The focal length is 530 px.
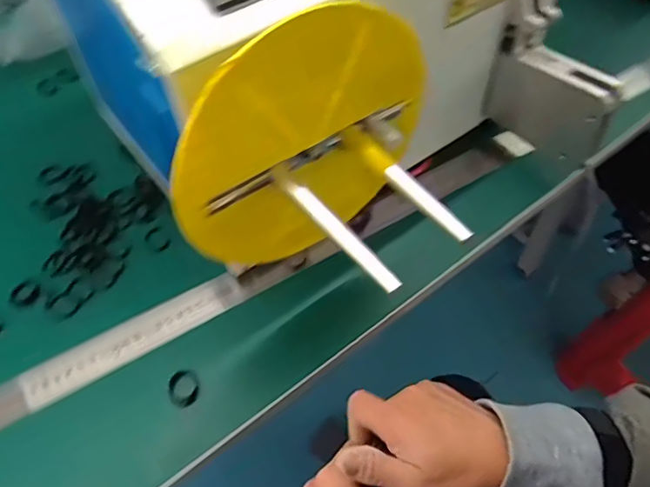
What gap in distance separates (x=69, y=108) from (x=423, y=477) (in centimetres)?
61.0

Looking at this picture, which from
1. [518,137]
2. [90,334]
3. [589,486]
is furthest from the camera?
[518,137]

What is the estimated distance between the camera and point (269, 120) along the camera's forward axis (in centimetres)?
31.4

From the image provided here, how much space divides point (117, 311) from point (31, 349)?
77mm

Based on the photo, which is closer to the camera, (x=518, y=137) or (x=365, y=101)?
(x=365, y=101)

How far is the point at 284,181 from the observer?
34.5 cm

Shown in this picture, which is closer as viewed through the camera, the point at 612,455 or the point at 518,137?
the point at 612,455

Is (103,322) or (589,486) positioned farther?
(103,322)

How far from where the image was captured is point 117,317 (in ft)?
1.631

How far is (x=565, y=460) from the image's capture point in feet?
1.030

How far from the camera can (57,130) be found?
0.655 meters

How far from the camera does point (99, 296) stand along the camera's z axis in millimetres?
497

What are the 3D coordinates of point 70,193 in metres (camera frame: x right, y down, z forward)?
(-0.270, -0.053, 0.560)

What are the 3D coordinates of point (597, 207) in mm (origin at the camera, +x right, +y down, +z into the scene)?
(506, -67, 975)

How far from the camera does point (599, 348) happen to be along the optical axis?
1042 mm

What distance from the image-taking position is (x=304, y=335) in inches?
28.51

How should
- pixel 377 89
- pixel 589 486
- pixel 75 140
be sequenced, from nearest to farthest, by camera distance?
pixel 589 486 → pixel 377 89 → pixel 75 140

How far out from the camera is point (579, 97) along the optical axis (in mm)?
464

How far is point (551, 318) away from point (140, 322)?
96.7 centimetres

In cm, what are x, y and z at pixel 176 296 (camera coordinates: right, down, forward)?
(-13.9, 5.0, 49.4)

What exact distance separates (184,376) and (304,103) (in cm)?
25.0

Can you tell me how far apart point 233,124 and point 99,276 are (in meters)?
0.278
